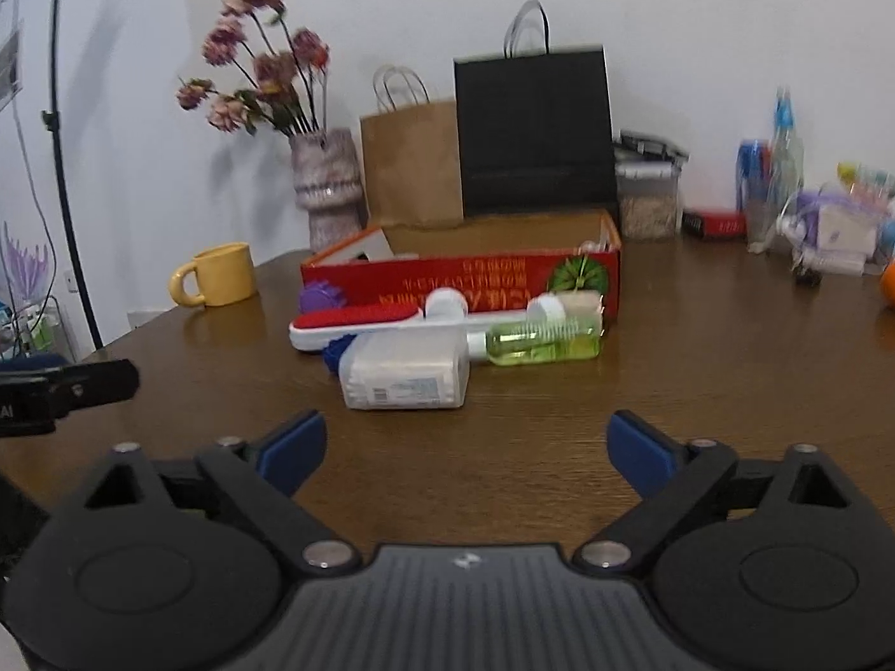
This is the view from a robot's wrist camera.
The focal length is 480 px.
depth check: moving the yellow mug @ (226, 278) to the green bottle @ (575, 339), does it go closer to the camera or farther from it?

closer

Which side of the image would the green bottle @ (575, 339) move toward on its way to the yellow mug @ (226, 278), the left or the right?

left

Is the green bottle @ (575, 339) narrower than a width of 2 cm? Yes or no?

No

